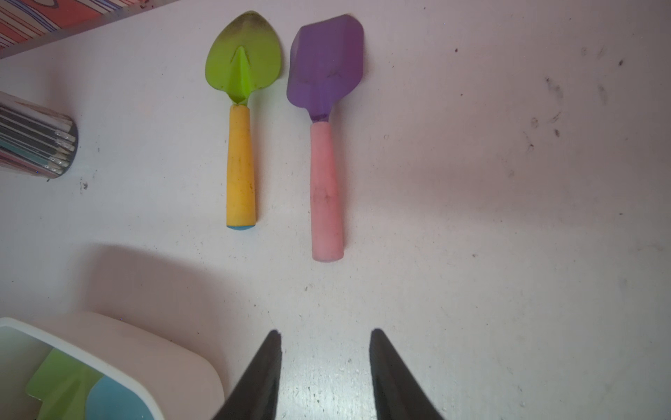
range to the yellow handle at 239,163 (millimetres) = 208
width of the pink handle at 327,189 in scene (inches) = 1
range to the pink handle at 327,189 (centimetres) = 18
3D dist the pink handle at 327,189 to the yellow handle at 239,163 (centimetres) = 8
